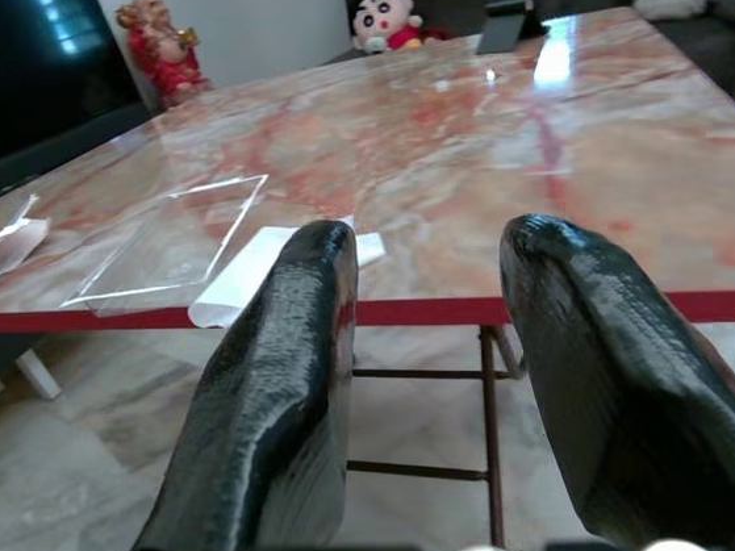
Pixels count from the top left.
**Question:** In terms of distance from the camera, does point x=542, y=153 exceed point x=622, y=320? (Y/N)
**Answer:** Y

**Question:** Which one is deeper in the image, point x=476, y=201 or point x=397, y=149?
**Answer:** Point x=397, y=149 is the farther one.

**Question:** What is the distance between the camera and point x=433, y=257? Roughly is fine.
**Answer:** Maybe 0.32 meters.

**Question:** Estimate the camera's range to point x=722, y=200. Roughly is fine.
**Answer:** It's 0.31 meters away.

